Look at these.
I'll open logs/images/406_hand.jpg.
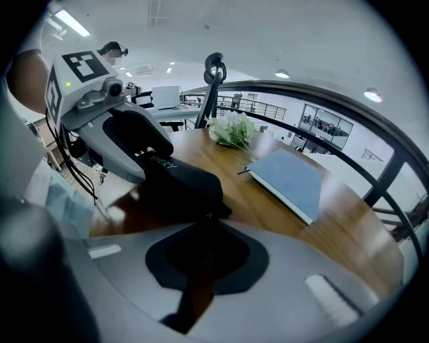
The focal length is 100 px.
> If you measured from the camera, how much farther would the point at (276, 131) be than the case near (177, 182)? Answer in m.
4.957 meters
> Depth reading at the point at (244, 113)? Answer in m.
0.304 meters
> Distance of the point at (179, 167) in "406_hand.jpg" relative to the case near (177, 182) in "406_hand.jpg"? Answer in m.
0.024 meters
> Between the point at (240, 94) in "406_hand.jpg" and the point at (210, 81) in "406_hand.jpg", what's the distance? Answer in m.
4.514 meters
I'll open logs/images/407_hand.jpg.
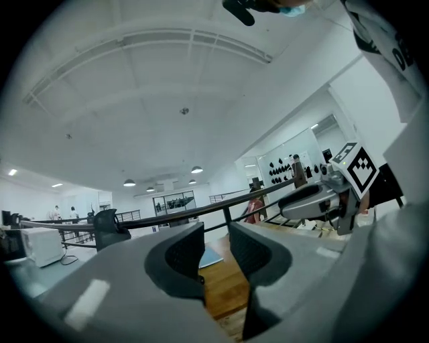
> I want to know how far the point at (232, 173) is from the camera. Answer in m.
4.181 meters
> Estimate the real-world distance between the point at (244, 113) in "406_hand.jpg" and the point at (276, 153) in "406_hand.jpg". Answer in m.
0.166 meters
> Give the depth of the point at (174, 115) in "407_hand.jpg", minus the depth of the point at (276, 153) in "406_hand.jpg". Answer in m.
2.277 meters
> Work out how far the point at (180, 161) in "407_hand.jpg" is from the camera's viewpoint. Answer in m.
4.802 meters
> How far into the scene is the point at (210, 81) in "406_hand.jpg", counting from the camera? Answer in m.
0.558 meters
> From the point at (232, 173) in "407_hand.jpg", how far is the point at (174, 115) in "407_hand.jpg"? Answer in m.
3.028 meters
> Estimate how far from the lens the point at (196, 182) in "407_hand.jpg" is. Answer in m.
5.932 meters
